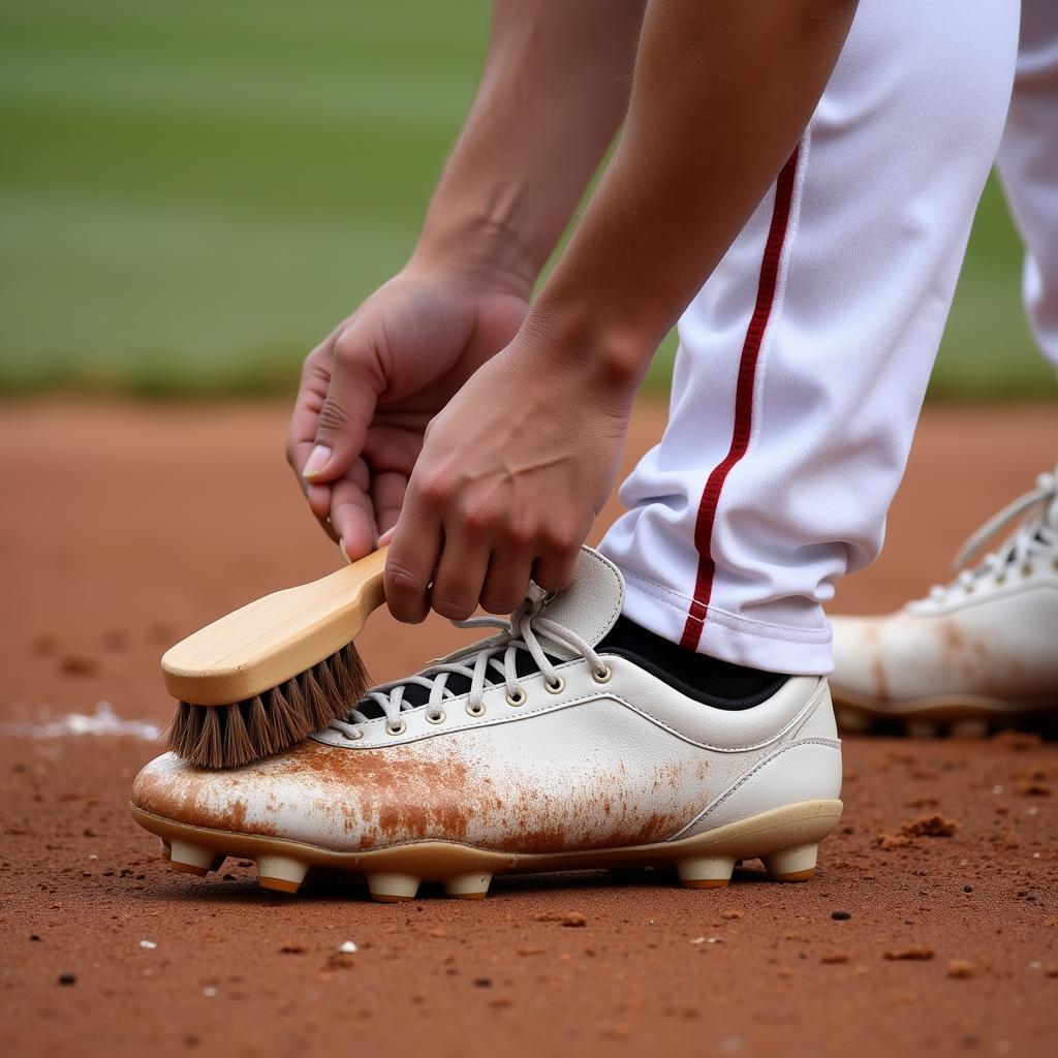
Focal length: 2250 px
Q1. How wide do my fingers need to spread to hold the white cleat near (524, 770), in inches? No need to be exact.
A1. 4

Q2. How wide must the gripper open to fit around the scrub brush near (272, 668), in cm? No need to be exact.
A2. 6

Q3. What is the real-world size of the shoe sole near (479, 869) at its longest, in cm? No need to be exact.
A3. 27

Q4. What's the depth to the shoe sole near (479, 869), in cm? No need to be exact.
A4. 93

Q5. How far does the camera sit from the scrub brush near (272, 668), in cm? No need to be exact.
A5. 91

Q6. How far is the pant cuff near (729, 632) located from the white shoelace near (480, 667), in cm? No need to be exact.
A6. 11

